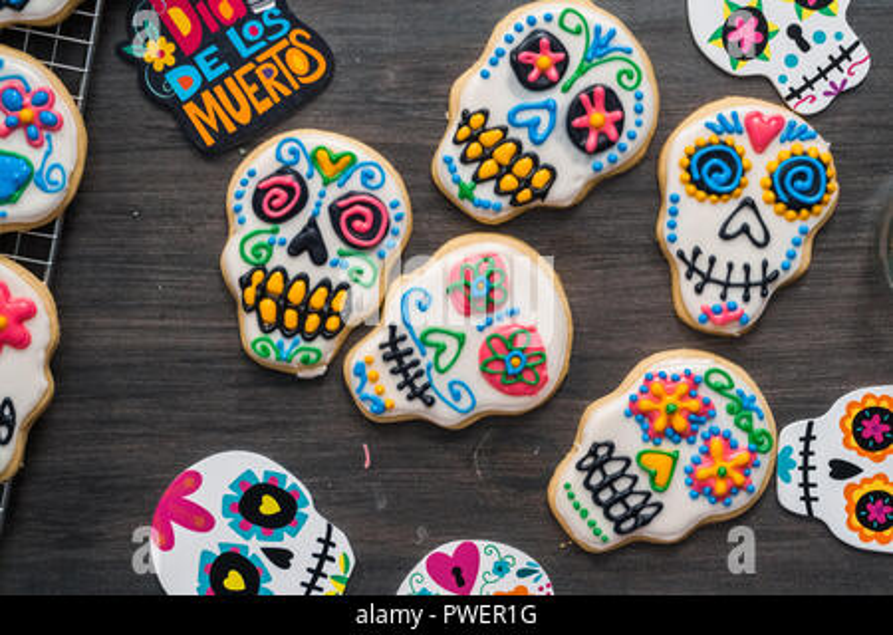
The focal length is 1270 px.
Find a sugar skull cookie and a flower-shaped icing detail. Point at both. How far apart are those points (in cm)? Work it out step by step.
Sugar skull cookie: pixel (310, 245), depth ≈ 48.8 cm
Flower-shaped icing detail: pixel (669, 407), depth ≈ 49.3 cm
Offset in the image plane ≈ 15.3 cm
Depth offset = 49.3 − 48.8 = 0.5 cm
Total distance = √(offset in the image plane² + depth offset²) = √(15.3² + 0.5²) = 15.3 cm
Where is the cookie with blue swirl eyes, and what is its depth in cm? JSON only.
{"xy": [741, 209], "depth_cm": 49.4}
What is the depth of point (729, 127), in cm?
49.0
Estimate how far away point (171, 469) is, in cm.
49.9
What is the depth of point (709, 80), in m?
0.496
